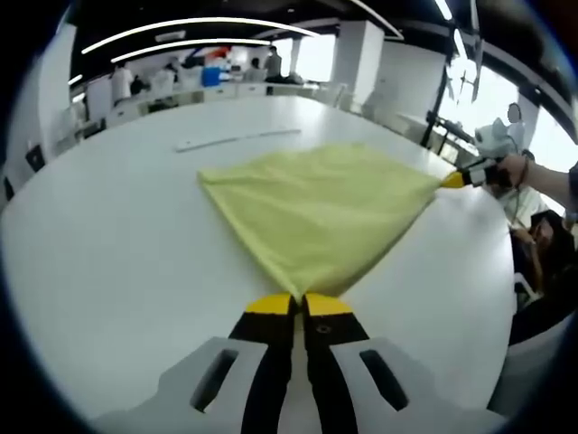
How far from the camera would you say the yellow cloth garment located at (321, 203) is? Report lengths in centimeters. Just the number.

20.1

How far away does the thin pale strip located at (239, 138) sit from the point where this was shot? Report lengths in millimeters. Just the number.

358

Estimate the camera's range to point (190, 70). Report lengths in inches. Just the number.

57.2

